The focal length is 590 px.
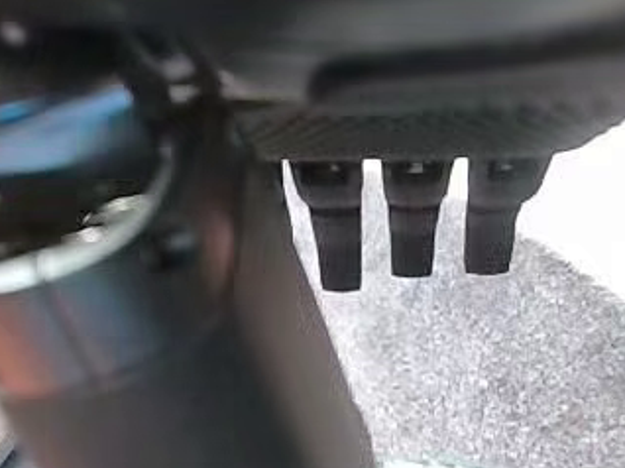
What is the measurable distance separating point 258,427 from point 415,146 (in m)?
0.035

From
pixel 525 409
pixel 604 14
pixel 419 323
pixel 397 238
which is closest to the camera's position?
pixel 604 14

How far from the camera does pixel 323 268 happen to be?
163 millimetres

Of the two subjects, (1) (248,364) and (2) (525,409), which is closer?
(1) (248,364)

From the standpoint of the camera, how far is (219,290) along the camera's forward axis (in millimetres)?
56

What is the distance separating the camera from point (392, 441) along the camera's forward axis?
656mm

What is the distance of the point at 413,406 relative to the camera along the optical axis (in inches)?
26.12

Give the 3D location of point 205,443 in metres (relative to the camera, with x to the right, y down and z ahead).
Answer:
(-0.011, 0.021, 0.057)

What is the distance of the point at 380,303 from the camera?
814 mm

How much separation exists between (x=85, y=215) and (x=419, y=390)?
66.0 cm

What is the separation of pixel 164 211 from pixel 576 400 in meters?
0.567

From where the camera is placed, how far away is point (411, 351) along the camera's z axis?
717mm

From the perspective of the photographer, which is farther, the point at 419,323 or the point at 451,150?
the point at 419,323

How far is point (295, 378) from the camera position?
6.4 cm

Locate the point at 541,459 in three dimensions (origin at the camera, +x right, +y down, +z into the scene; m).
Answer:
(0.215, 0.211, 0.517)

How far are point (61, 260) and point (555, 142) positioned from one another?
0.052 m

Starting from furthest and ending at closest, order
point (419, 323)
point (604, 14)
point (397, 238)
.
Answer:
point (419, 323)
point (397, 238)
point (604, 14)

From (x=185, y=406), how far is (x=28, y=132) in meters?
0.028

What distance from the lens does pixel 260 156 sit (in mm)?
66

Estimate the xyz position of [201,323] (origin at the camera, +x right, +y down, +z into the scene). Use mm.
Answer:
(-10, 8, 55)

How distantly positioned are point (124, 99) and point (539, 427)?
573mm

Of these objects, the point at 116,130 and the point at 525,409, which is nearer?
the point at 116,130

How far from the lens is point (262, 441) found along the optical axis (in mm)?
60
